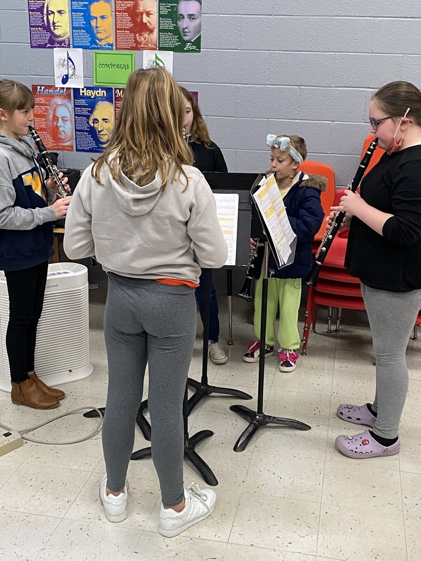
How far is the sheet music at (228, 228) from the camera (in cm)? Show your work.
Edge pixels: (228, 193), (225, 264)
Real size ≈ 25.4 cm
Size in pixels = √((228 - 225)² + (264 - 193)²) = 71 px
Focal length ≈ 570 px
Depth = focal length × real size / size in pixels = 570 × 25.4 / 71 = 203.9 cm
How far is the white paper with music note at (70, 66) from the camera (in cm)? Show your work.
Edge pixels: (68, 48), (68, 87)
Real size ≈ 24.3 cm
Size in pixels = 87 - 48 = 39 px
Depth = focal length × real size / size in pixels = 570 × 24.3 / 39 = 355.2 cm
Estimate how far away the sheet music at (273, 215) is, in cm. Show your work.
Edge pixels: (260, 178), (291, 263)
Real size ≈ 32.4 cm
Size in pixels = √((291 - 260)² + (263 - 178)²) = 90 px
Depth = focal length × real size / size in pixels = 570 × 32.4 / 90 = 205.2 cm
